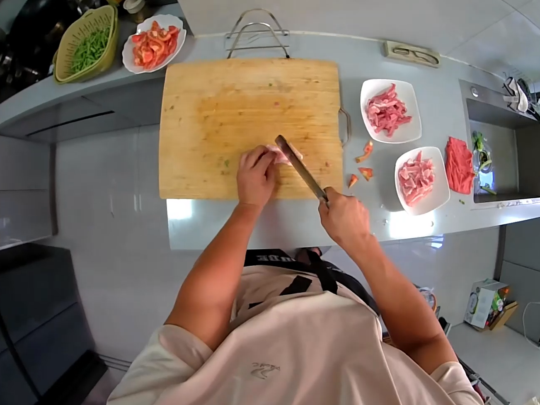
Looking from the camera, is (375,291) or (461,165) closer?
(375,291)

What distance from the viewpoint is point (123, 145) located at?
1.533m

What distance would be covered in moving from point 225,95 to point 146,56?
0.263 m

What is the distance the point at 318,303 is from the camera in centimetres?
38.5

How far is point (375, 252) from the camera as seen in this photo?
0.404 meters

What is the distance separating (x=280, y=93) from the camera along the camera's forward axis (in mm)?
580

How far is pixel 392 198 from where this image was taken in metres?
0.618

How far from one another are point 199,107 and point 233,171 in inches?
7.23

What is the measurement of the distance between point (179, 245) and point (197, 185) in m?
0.162

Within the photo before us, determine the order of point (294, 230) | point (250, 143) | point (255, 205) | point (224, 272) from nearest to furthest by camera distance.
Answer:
point (224, 272) < point (255, 205) < point (250, 143) < point (294, 230)

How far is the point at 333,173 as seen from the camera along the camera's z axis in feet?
1.966

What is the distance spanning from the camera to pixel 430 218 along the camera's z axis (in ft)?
6.762

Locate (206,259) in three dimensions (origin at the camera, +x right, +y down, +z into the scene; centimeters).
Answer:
(-10.5, 9.2, 40.0)

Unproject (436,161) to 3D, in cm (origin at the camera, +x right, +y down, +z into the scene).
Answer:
(44.6, -10.9, 57.4)

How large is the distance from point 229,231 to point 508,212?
2097 millimetres

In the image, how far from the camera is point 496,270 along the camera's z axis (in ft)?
4.584

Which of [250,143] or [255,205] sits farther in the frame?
[250,143]

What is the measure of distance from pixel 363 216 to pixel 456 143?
46.8 centimetres

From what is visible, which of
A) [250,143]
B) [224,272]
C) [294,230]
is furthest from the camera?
[294,230]

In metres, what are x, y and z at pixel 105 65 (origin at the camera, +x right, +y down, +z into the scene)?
(-0.487, -0.384, 0.542)

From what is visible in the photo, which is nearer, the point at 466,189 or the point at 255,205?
the point at 255,205

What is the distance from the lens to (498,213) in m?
1.416

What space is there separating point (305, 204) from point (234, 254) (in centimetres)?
27.1
